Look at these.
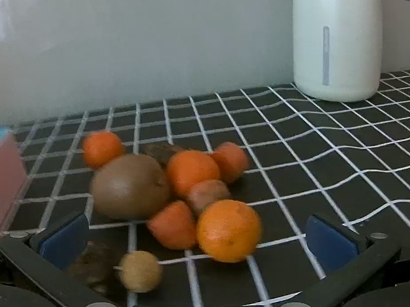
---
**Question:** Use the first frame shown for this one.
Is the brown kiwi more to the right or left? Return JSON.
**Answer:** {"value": "left"}

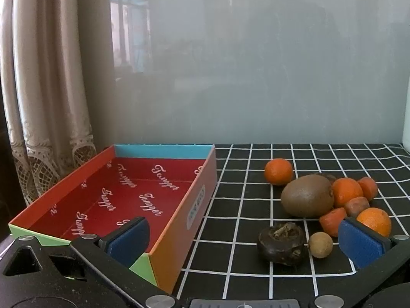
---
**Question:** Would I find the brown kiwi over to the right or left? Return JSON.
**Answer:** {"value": "right"}

